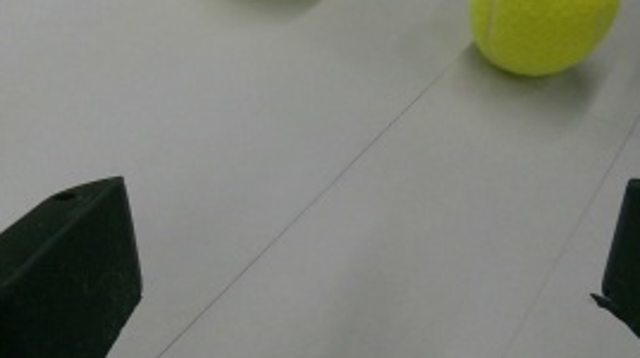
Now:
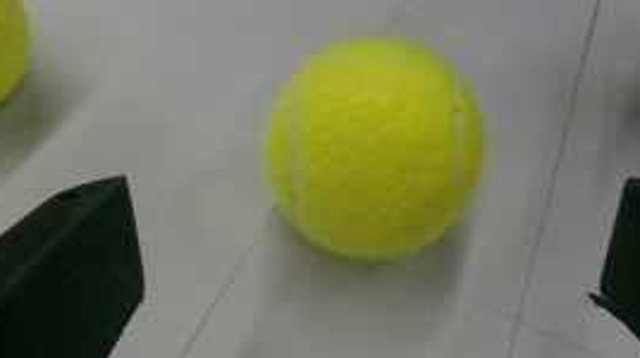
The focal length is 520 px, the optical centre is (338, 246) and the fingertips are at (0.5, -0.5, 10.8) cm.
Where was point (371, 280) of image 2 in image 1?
[525, 96]
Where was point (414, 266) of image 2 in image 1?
[558, 90]
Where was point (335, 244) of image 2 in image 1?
[508, 66]
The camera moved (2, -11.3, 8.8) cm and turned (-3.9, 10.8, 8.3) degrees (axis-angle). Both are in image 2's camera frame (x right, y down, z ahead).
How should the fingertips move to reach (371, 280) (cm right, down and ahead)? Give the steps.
Same point in image 1: (525, 96)
Lens distortion: small
Corrected for the turn = (525, 96) rotated by (3.9, -10.8, -8.3) degrees = (398, 46)
Shift in y = 46 - 280 = -234 px
Pixels from centre = 46 - 246 = -200 px
Depth = (focal length · move down - pixels from centre · move ahead) / shift = (520 · (-11.3) - (-200) · 8.8) / (-234) = (-5876 - (-1760)) / (-234) = -4116 / (-234) = 17.6 cm
Right of the camera = (x - centre x) · depth / focal length = (371 - 338) · 17.6 / 520 = 1.1 cm
Down from the camera = (y - centre y) · depth / focal length = (280 - 246) · 17.6 / 520 = 1.2 cm
From the fingertips = (right, down, depth) - fingertips = (1.1, 1.2, 17.6) - (0.5, -0.5, 10.8) = (0.6, 1.7, 6.8) cm
Would the fingertips close on that exact spot? no
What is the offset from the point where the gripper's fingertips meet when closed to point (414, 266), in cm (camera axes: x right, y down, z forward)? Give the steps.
Same point in image 1: (558, 90)
Lens distortion: small
Corrected for the turn = (558, 90) rotated by (3.9, -10.8, -8.3) degrees = (428, 38)
Shift in y = 38 - 266 = -228 px
Pixels from centre = 38 - 246 = -208 px
Depth = (focal length · move down - pixels from centre · move ahead) / shift = (520 · (-11.3) - (-208) · 8.8) / (-228) = (-5876 - (-1830.4)) / (-228) = -4045.6 / (-228) = 17.7 cm
Right of the camera = (x - centre x) · depth / focal length = (414 - 338) · 17.7 / 520 = 2.6 cm
Down from the camera = (y - centre y) · depth / focal length = (266 - 246) · 17.7 / 520 = 0.7 cm
From the fingertips = (right, down, depth) - fingertips = (2.6, 0.7, 17.7) - (0.5, -0.5, 10.8) = (2.1, 1.2, 6.9) cm
Would the fingertips close on that exact spot? no
